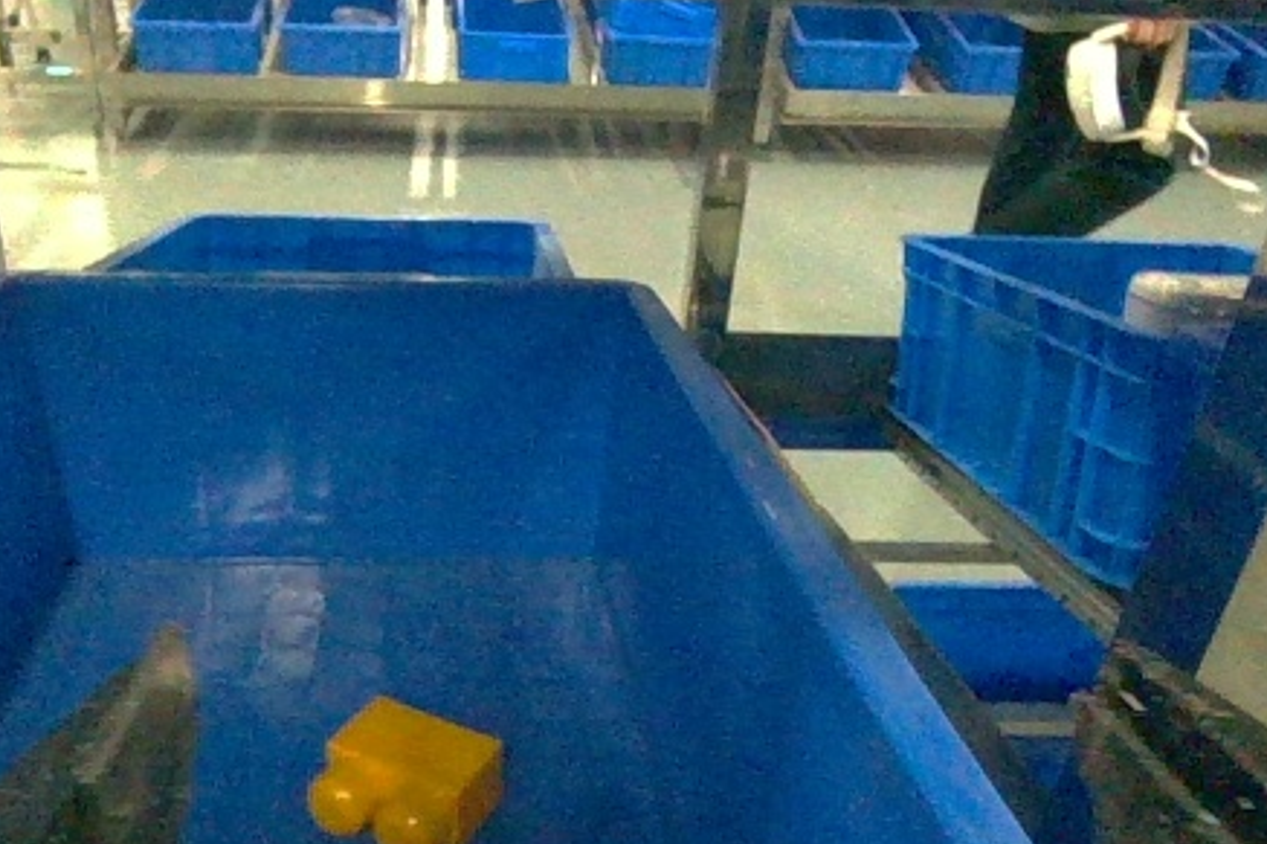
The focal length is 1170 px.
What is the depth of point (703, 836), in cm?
44.3
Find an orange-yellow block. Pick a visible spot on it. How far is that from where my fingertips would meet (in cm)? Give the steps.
Where the fingertips would meet: at (626, 701), depth ≈ 10.0 cm
Orange-yellow block: at (410, 778), depth ≈ 46.5 cm
Ahead = object depth - fingertip depth = 46.5 - 10.0 = 36.5 cm
Right of the fingertips ≈ -5.4 cm
Down from the fingertips ≈ 11.4 cm
Total distance = sqrt(ahead^2 + right^2 + down^2) = sqrt(36.5^2 + (-5.4)^2 + 11.4^2) = 38.6 cm
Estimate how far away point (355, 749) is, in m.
0.481
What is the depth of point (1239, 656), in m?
0.318
